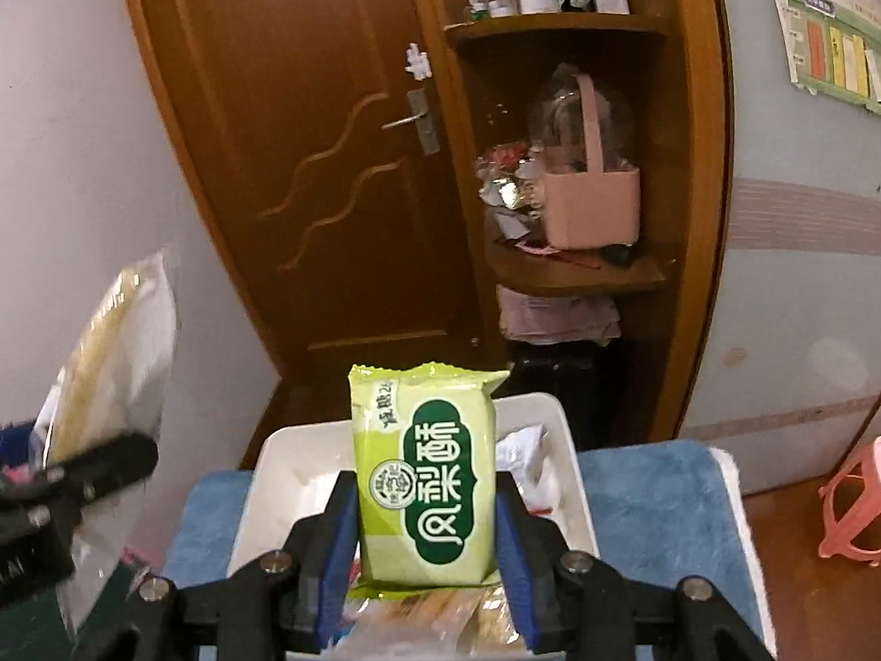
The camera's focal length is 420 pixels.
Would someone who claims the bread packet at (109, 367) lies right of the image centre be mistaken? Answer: yes
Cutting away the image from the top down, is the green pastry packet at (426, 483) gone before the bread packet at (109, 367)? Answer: no
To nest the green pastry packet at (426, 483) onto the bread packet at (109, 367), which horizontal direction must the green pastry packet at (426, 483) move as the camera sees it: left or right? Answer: left
